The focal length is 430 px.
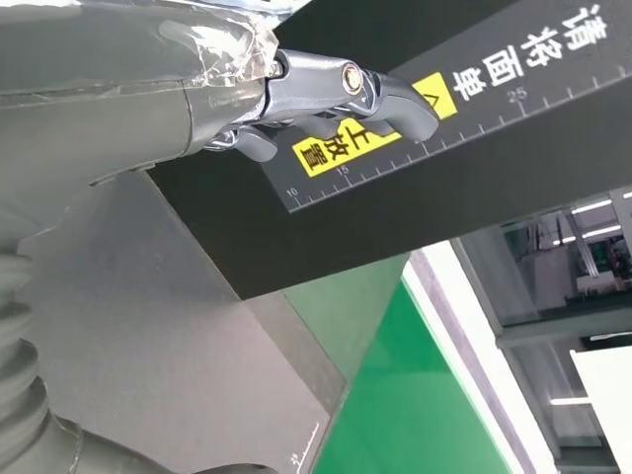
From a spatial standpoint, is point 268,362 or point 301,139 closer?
point 301,139

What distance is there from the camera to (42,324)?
203 millimetres

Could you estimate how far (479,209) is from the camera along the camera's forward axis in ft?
0.655

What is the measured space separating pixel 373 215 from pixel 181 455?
0.565 ft

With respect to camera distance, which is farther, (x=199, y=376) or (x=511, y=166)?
(x=199, y=376)

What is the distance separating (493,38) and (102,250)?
8.59 inches

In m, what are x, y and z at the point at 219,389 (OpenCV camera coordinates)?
(-0.061, 0.097, 0.270)

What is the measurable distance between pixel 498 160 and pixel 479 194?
0.059ft

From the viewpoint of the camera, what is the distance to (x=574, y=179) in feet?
0.578

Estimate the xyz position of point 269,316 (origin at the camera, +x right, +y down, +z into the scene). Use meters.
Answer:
(-0.035, 0.060, 0.322)

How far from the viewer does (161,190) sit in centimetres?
27.8

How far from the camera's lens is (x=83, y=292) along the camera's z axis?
222mm

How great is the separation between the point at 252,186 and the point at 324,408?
0.198m

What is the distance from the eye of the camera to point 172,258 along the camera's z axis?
271 mm

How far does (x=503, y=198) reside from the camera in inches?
7.59

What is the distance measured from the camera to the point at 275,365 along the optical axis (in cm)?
31.3

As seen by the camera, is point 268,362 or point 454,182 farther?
point 268,362

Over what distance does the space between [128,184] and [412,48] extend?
0.599 ft

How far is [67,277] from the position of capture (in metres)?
0.218

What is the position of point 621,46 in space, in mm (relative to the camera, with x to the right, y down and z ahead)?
(109, -68, 149)

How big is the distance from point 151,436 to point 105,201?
0.134 metres
